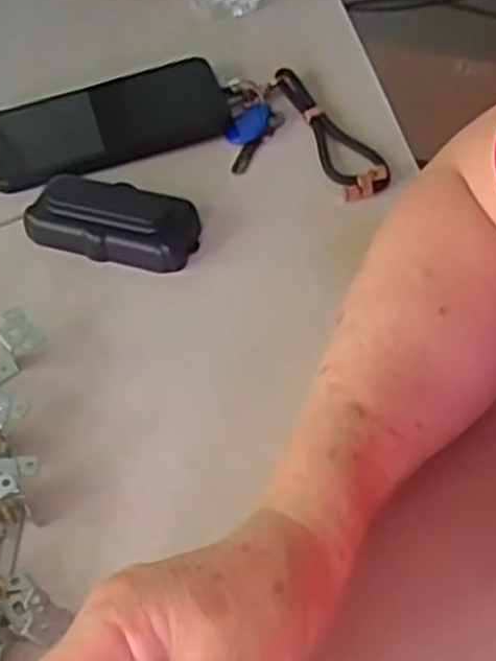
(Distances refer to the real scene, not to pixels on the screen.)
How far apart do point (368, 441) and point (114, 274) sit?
22.5 centimetres

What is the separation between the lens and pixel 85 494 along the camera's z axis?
1.311 ft

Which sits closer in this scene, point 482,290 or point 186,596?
point 186,596

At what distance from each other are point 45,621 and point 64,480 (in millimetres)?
78

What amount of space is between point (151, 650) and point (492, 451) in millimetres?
206

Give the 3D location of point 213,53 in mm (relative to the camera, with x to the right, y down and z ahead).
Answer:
(-27, -205, 633)

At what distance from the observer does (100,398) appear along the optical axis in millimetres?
437

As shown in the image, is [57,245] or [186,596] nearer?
[186,596]

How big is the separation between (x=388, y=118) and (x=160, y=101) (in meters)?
0.16

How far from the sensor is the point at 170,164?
55.2 cm

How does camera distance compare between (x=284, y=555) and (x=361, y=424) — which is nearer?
(x=284, y=555)

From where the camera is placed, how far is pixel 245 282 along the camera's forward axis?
0.49 meters

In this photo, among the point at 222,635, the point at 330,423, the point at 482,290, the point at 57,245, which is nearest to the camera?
the point at 222,635

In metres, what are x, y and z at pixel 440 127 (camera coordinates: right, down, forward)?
(0.267, -0.280, 1.200)

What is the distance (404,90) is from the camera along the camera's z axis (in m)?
1.22

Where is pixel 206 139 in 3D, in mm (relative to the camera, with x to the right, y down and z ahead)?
(-30, -129, 570)

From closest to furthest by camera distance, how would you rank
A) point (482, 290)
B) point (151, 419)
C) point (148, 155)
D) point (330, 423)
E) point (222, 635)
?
point (222, 635)
point (330, 423)
point (482, 290)
point (151, 419)
point (148, 155)

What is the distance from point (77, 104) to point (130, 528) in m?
0.33

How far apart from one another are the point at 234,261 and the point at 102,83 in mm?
200

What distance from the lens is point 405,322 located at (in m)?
0.37

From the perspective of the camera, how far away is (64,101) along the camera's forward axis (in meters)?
0.59

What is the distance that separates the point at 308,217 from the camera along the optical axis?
0.53 meters

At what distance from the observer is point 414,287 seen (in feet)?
1.24
